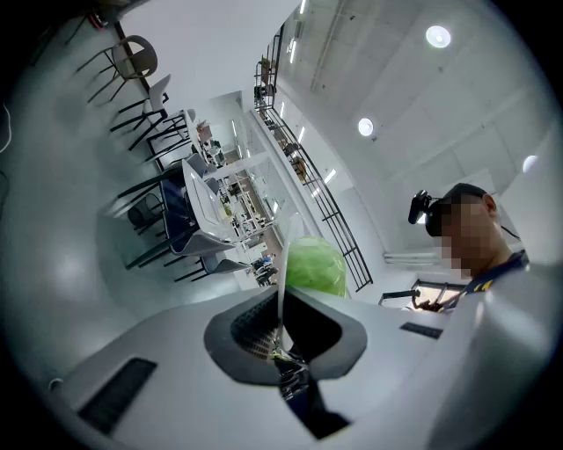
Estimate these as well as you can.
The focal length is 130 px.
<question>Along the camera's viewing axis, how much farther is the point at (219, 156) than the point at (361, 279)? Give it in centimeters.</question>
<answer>approximately 261 centimeters</answer>
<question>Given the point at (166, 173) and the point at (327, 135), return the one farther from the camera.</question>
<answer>the point at (327, 135)</answer>
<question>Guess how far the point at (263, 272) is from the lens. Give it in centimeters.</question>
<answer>approximately 558 centimeters</answer>
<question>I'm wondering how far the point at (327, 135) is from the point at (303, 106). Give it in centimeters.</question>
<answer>approximately 194 centimeters</answer>
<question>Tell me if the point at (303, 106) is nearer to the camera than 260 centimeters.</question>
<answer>no</answer>
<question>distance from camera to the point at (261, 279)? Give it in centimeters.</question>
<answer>approximately 550 centimeters</answer>
